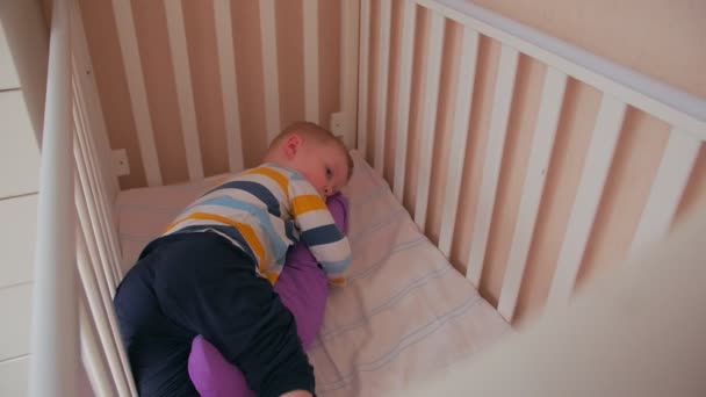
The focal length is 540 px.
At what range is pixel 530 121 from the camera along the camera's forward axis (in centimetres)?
107

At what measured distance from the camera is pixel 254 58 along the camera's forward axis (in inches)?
63.3

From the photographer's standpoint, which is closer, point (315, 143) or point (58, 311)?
point (58, 311)

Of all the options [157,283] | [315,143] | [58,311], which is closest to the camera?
[58,311]

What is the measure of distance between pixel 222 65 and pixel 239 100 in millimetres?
135

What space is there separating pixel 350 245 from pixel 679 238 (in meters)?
1.15

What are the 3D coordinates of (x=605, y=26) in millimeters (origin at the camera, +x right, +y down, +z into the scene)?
(403, -275, 858)

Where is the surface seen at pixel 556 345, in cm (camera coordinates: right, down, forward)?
(10, 7, 26)

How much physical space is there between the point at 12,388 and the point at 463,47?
4.37ft

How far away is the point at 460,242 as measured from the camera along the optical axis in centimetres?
138

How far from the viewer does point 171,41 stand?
1.47 meters

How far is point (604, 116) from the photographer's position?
844mm

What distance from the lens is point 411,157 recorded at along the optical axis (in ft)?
5.06

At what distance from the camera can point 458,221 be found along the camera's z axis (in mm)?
1360

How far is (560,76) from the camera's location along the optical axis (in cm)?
91

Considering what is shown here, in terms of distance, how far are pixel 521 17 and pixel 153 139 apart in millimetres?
1064

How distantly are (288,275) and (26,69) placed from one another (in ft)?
2.23

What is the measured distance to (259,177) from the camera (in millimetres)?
1226

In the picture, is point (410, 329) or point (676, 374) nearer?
point (676, 374)

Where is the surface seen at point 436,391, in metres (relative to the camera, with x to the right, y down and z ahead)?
(0.04, 0.09, 0.25)

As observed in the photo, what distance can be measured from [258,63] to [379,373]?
0.99 m

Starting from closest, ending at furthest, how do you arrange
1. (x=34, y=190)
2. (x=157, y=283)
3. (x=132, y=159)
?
(x=157, y=283), (x=34, y=190), (x=132, y=159)

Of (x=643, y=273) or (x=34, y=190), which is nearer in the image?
(x=643, y=273)
